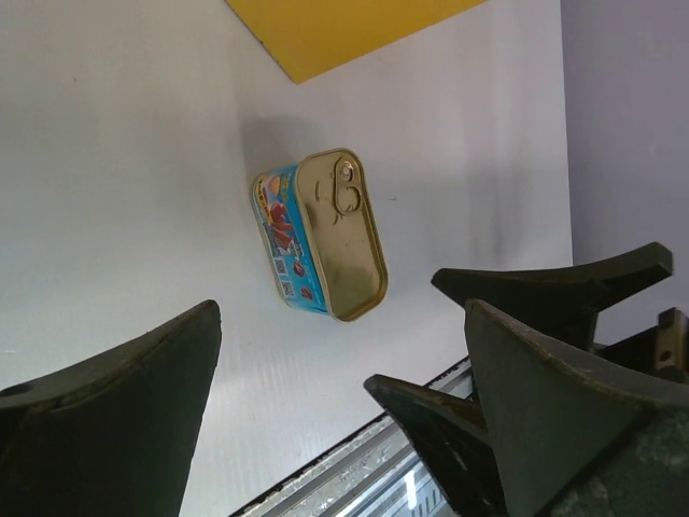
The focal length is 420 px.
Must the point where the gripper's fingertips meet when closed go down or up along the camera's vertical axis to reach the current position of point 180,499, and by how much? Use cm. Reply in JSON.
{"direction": "down", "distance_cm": 4.8}

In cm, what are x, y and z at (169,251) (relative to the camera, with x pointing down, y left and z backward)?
(-0.4, 9.6, -22.6)

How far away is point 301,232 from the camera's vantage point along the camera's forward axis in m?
0.236

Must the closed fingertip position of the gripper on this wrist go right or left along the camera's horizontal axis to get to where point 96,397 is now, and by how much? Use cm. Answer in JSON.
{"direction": "left", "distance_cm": 4.5}

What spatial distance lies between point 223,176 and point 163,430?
0.173 m

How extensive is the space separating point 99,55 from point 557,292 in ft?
0.872

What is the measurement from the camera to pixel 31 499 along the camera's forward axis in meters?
0.066

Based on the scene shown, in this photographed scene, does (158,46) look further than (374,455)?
No

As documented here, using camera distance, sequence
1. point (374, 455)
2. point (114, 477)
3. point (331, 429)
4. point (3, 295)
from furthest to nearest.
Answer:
point (374, 455)
point (331, 429)
point (3, 295)
point (114, 477)

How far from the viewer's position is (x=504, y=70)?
50.2 centimetres

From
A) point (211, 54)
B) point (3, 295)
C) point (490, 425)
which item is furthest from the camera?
point (211, 54)

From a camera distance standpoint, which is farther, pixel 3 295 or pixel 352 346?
pixel 352 346

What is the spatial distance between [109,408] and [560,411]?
0.289 feet

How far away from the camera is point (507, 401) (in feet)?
0.356

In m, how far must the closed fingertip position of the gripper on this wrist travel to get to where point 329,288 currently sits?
0.094

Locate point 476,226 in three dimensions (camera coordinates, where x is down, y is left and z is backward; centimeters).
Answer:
(-3.6, -14.1, -45.9)

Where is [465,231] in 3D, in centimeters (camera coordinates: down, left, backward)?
(-3.0, -12.5, -44.3)

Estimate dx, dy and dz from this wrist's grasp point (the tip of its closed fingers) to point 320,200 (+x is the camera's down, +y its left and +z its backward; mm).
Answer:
(-52, 13, -89)

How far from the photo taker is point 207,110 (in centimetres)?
24.0

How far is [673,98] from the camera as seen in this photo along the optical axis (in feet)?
1.977

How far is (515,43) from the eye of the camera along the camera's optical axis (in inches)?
20.59

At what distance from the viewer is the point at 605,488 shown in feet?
0.228

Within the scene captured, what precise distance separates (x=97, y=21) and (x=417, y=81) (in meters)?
0.262

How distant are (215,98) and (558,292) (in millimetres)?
224

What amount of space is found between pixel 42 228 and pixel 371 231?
0.173 meters

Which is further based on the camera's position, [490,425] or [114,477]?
[490,425]

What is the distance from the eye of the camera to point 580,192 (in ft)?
2.329
